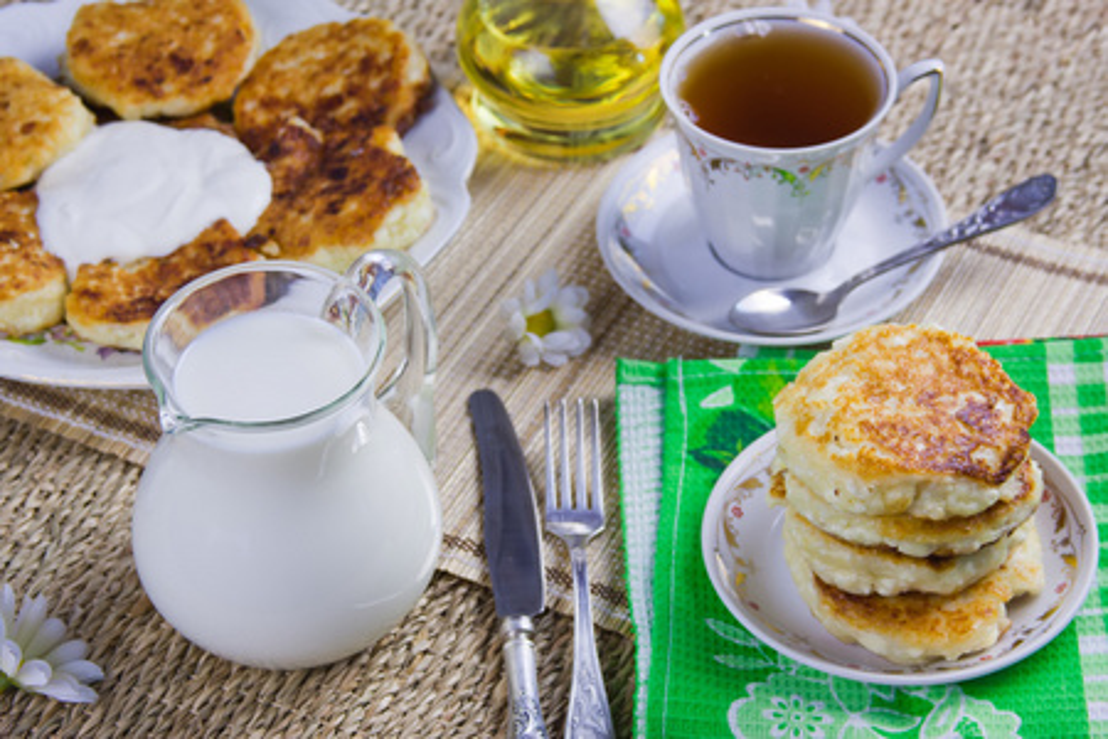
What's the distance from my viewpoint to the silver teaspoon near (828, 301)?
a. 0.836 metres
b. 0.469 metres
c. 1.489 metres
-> a. 0.836 metres
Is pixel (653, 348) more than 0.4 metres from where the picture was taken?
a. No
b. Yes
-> b. Yes
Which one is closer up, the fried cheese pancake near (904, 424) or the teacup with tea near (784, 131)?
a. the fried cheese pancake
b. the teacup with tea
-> a. the fried cheese pancake
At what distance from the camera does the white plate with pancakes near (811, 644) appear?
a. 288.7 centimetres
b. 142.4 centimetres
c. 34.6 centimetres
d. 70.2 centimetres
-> d. 70.2 centimetres
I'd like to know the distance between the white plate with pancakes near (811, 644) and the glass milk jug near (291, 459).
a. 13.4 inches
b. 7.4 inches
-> b. 7.4 inches
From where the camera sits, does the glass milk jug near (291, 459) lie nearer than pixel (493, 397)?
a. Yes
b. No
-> a. Yes
